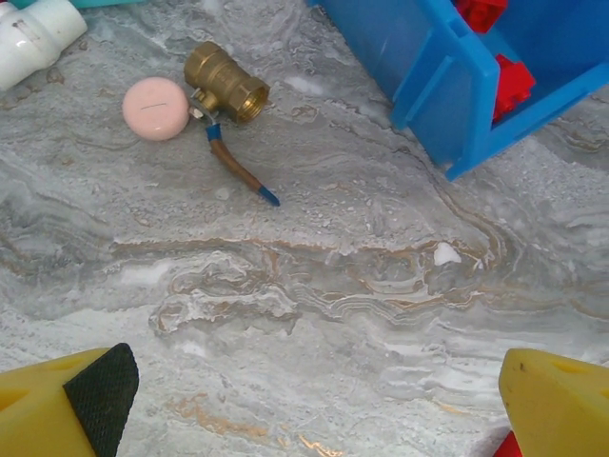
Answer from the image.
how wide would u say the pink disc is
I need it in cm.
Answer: 4.7 centimetres
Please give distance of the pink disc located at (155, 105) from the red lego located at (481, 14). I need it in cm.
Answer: 28.0 centimetres
